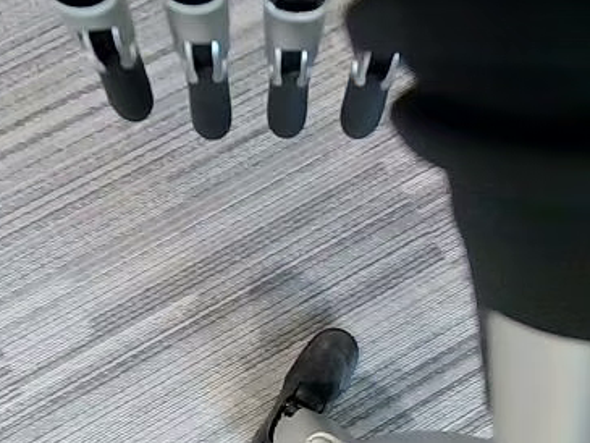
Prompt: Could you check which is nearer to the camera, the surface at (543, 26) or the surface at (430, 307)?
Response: Weighing the surface at (543, 26) against the surface at (430, 307) for camera distance, the nearer is the surface at (543, 26).

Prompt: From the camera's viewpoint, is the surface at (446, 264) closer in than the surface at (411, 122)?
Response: No

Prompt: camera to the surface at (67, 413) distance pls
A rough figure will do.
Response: Seen from the camera, the surface at (67, 413) lies at a depth of 58 centimeters.

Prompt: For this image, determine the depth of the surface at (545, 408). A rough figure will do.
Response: The estimated depth of the surface at (545, 408) from the camera is 7 centimeters.

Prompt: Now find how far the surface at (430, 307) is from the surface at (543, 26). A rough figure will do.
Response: The distance from the surface at (543, 26) to the surface at (430, 307) is 64 centimeters.

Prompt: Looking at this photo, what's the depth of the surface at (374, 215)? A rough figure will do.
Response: The camera depth at the surface at (374, 215) is 68 centimeters.

